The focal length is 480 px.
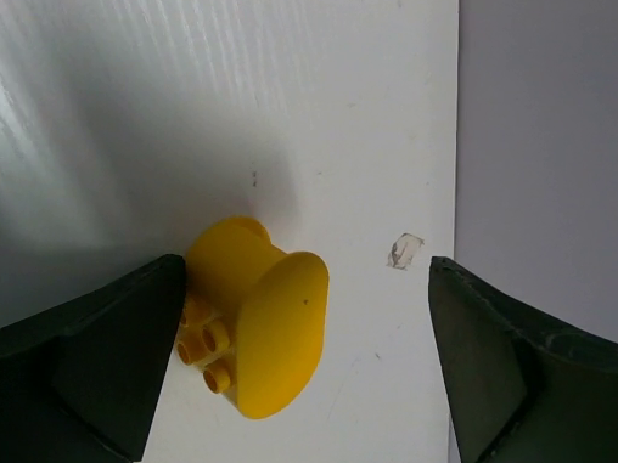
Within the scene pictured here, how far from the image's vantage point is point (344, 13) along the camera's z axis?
0.162m

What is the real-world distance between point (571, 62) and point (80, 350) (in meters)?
0.212

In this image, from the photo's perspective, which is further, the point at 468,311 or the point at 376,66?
the point at 376,66

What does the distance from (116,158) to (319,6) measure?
0.082 metres

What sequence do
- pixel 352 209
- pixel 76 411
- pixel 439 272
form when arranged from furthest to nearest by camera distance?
pixel 352 209
pixel 439 272
pixel 76 411

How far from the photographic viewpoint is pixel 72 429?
88mm

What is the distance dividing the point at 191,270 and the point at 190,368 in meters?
0.046

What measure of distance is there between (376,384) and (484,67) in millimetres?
195

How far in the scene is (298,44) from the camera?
0.502 ft

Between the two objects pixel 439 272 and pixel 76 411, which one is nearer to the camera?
pixel 76 411

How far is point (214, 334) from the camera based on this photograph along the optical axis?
137mm

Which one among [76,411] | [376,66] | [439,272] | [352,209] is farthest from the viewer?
[352,209]

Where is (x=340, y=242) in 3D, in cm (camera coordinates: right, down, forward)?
(1.4, 0.5, 21.2)

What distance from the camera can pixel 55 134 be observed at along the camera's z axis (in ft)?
0.368

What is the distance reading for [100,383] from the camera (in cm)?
9.8

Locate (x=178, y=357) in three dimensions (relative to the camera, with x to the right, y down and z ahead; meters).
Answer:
(-0.045, 0.044, 0.169)

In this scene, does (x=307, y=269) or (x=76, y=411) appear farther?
(x=307, y=269)

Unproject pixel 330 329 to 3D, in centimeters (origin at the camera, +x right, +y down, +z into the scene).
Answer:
(1.0, 4.8, 23.5)

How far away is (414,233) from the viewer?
10.24 inches

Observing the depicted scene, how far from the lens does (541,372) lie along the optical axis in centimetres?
7.1

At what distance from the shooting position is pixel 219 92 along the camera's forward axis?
0.139m

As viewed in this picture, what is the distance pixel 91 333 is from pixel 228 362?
0.054m

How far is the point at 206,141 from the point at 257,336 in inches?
2.34
